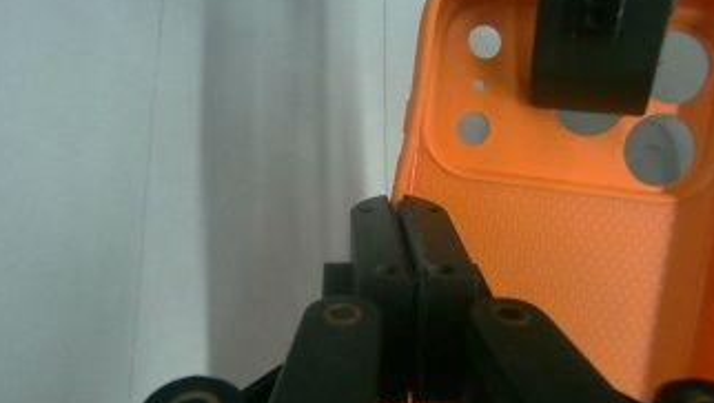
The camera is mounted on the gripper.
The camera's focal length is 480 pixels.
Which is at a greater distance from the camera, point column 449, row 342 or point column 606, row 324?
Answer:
Point column 606, row 324.
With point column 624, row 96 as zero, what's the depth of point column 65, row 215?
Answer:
5.9 cm.
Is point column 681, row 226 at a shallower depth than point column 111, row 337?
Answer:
Yes.
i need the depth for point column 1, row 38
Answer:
14.3 cm.
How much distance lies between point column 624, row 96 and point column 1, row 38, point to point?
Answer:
16.7 cm.
